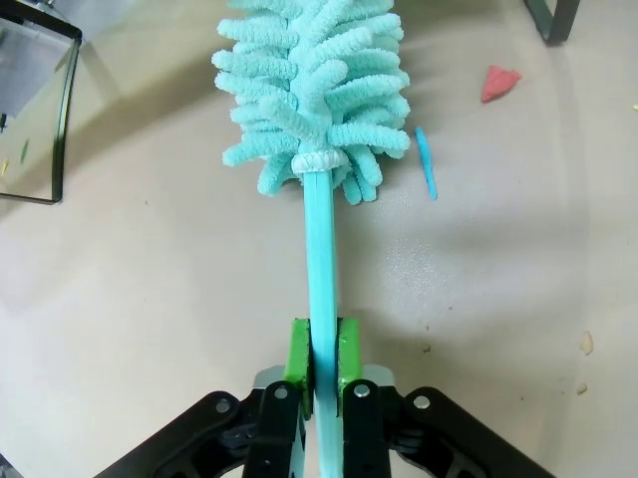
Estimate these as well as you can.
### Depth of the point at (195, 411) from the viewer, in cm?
Close to 9.5 cm.

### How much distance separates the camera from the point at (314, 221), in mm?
It's roughly 127 mm from the lens.

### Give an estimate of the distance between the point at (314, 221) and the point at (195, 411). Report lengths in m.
About 0.075 m apart.

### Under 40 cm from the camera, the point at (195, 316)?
Yep

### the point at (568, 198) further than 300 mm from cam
Nope

